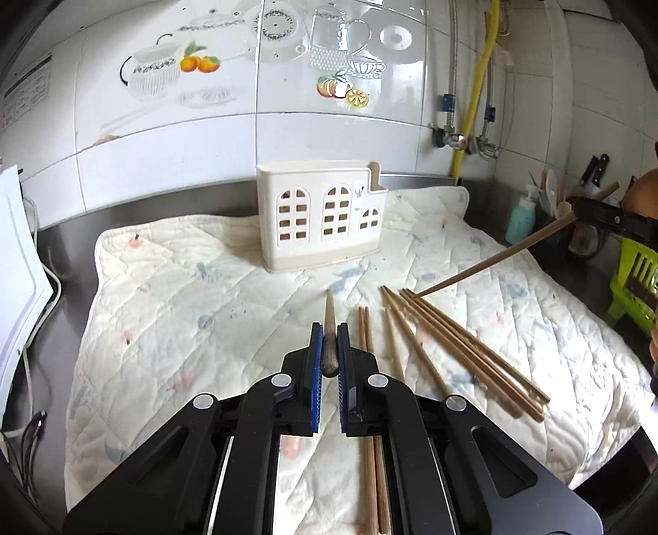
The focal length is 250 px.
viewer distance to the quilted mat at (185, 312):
27 centimeters.
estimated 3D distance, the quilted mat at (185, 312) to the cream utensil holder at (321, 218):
21 centimeters.
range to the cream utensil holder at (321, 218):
34 centimeters.
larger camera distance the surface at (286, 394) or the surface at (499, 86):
The surface at (499, 86).
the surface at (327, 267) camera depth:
37 centimeters.
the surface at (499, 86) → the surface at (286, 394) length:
82 centimeters.
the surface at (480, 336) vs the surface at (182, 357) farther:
The surface at (480, 336).
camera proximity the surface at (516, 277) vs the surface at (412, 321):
The surface at (412, 321).
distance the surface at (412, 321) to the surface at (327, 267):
15 centimeters.
